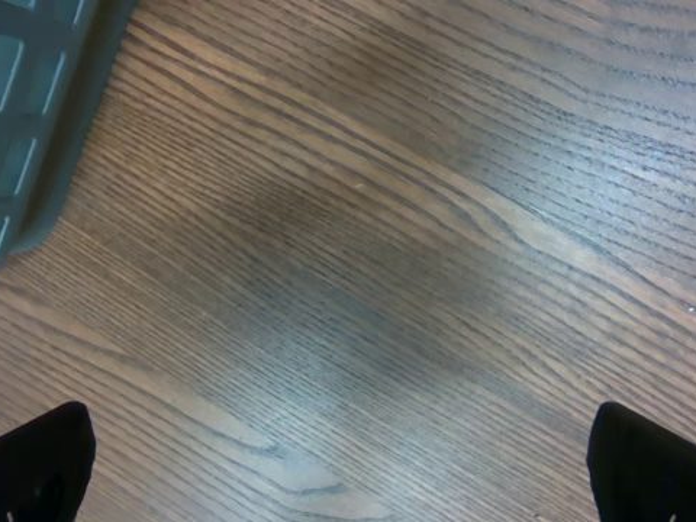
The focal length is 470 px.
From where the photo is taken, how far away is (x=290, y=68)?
21.1cm

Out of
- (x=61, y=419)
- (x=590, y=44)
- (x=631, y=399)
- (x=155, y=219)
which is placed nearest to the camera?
(x=61, y=419)

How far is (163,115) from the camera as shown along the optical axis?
0.739 feet

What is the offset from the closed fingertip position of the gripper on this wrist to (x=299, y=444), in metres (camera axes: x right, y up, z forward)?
(-0.022, -0.061, 0.149)

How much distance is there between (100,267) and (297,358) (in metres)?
0.117

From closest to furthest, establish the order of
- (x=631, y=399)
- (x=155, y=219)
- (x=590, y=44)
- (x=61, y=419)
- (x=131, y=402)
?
1. (x=61, y=419)
2. (x=590, y=44)
3. (x=631, y=399)
4. (x=155, y=219)
5. (x=131, y=402)

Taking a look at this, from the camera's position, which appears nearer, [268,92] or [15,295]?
[268,92]

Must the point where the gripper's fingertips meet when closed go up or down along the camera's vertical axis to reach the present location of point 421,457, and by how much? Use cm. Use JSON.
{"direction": "down", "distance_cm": 6.3}

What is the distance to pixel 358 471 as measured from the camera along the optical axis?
0.789 ft

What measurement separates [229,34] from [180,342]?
15.4cm

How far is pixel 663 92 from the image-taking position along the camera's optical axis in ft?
0.613

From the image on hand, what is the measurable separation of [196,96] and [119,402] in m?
0.172

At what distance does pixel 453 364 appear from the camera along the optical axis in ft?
0.726

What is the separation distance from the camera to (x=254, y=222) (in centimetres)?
22.6

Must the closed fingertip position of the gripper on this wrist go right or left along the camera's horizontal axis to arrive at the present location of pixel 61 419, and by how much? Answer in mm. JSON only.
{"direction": "left", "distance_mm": 49}

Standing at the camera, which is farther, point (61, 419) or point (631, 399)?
point (631, 399)

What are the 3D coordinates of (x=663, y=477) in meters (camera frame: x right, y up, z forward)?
(0.047, -0.032, 0.071)

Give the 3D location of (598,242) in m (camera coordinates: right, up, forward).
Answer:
(0.105, 0.008, 0.201)

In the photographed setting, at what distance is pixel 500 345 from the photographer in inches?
8.49

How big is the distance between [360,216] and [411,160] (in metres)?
0.034

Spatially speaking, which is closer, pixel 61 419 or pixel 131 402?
pixel 61 419

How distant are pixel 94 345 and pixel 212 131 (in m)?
0.137

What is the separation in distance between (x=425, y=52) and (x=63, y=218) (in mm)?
201

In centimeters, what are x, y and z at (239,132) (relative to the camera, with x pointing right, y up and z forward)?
(-5.1, 6.0, 22.0)

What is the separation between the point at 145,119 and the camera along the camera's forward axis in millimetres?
227

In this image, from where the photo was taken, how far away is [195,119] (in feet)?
0.730

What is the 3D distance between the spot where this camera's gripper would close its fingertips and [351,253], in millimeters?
131
